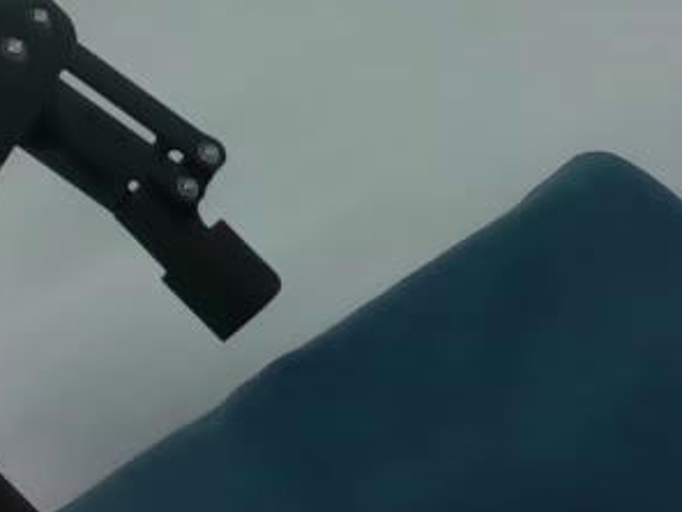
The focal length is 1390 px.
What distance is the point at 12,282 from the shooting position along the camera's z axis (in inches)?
16.29

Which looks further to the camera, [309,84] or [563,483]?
[309,84]

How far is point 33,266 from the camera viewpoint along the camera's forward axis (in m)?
0.418

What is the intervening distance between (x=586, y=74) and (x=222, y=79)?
12.2 centimetres

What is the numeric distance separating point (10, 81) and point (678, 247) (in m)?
0.235

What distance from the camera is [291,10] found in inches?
19.85

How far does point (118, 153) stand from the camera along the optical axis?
246 millimetres

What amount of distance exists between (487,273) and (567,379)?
4.3cm

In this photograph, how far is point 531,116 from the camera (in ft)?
1.470

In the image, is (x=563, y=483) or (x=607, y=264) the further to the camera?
(x=607, y=264)

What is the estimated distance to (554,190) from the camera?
0.422 m

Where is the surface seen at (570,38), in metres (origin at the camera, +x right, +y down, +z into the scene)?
(0.077, -0.074, 0.474)

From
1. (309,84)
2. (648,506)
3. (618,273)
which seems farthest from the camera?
(309,84)

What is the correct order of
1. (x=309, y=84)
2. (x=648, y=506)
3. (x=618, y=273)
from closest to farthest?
1. (x=648, y=506)
2. (x=618, y=273)
3. (x=309, y=84)

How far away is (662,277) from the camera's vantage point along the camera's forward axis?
0.394 meters

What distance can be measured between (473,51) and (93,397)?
18.3 centimetres

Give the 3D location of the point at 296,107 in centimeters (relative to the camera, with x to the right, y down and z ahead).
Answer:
(-1.5, -4.9, 46.3)

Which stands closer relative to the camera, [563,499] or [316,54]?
[563,499]

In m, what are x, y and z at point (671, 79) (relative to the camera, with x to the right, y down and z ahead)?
(0.105, -0.057, 0.454)

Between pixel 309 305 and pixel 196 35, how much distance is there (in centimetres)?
14.4

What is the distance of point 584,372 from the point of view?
0.373 m

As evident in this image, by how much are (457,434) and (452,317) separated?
0.040m

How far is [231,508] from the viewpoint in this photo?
1.145 ft
